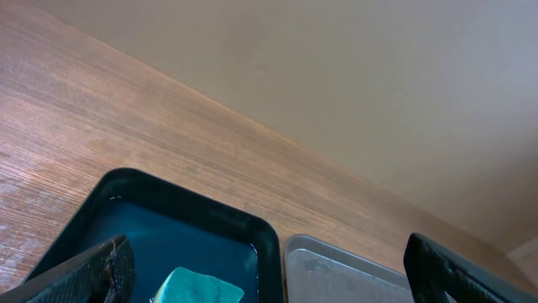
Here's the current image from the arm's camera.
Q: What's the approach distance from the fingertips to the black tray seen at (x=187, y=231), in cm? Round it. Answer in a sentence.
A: The gripper's remaining advance to be level with the black tray seen at (x=187, y=231) is 15 centimetres.
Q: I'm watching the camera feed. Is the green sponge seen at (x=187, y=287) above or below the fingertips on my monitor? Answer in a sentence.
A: The green sponge seen at (x=187, y=287) appears below the fingertips in the picture.
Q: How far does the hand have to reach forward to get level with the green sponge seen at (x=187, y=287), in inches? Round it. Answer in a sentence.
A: The approach-axis offset between the TCP and the green sponge seen at (x=187, y=287) is 3 inches.
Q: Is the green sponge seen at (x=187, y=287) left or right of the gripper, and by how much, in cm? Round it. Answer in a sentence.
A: Lining my fingers up with the green sponge seen at (x=187, y=287) takes a sideways move of 6 centimetres left.
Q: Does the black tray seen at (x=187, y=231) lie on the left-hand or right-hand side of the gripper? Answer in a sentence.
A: Relative to the end effector, the black tray seen at (x=187, y=231) falls on the left.
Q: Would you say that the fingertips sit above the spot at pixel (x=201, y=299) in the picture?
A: Yes.
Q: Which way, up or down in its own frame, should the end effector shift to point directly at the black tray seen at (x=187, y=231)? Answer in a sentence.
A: To aim directly at the black tray seen at (x=187, y=231), the end effector must shift, in its own frame, down.
